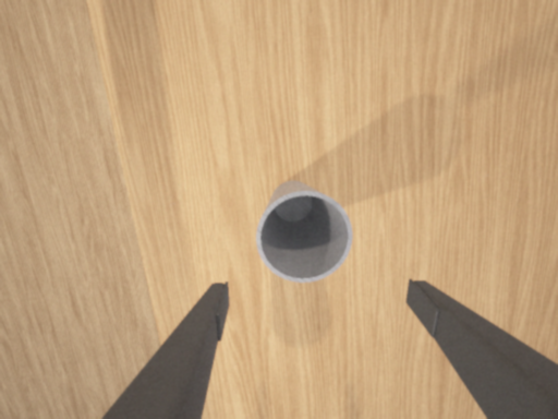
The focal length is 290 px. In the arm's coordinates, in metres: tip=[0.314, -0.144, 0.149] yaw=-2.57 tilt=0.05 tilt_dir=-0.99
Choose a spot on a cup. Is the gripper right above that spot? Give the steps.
Cup: at (303, 234)
Spot straight below the gripper: (293, 210)
Error right in the picture: about 0.007 m
Error up in the picture: about -0.014 m
Picture right, in the arm's axes = (cos(yaw), sin(yaw)) = (cos(-2.57), sin(-2.57)) = (-0.841, -0.541)
Picture up, in the arm's axes = (-sin(yaw), cos(yaw)) = (0.541, -0.841)
Move = error right * picture right + error up * picture up = 0.007 * (-0.841, -0.541) + (-0.014) * (0.541, -0.841) = (-0.013, 0.008) m
Target = tip + move = (0.314, -0.144) + (-0.013, 0.008) = (0.301, -0.136) m
Length of the move = sqrt((-0.013)^2 + 0.008^2) = 0.015 m
Lined up (within 0.02 m)? 0.015 < 0.02, so yes
